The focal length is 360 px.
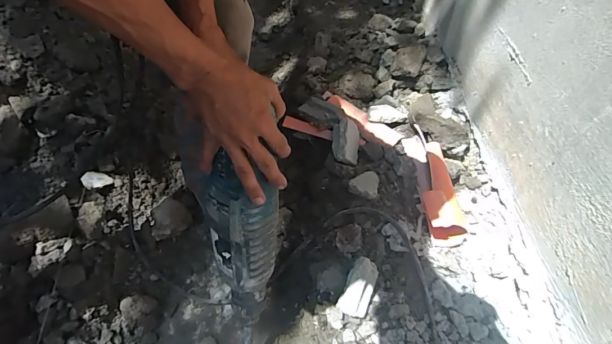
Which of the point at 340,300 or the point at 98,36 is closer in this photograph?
the point at 340,300

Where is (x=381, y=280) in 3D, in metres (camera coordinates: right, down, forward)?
(0.124, 0.178, 0.594)

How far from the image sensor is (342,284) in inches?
23.10

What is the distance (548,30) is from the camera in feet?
1.700

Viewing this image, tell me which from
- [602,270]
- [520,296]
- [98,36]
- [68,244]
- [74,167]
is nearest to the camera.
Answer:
[602,270]

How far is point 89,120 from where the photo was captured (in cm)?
73.8

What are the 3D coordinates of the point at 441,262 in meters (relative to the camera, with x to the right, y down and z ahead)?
(0.223, 0.149, 0.598)

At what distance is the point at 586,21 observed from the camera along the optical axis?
44.7cm

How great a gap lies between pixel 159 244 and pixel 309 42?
2.197 feet

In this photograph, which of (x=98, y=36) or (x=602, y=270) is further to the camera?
(x=98, y=36)

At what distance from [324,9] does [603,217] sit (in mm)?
942

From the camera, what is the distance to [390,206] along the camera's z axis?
671mm

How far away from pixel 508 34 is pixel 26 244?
881 millimetres

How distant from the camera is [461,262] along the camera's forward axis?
603mm

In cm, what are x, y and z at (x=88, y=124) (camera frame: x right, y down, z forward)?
(-44.3, -9.7, 73.8)

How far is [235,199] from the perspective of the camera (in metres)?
0.424

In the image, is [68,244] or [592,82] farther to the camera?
[68,244]

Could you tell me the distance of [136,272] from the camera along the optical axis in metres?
0.674

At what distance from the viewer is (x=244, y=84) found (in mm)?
370

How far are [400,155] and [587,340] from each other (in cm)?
40.0

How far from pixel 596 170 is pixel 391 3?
2.953 feet

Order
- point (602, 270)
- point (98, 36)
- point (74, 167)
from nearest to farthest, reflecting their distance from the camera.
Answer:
point (602, 270) < point (74, 167) < point (98, 36)

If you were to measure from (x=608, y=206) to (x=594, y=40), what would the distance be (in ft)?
0.648
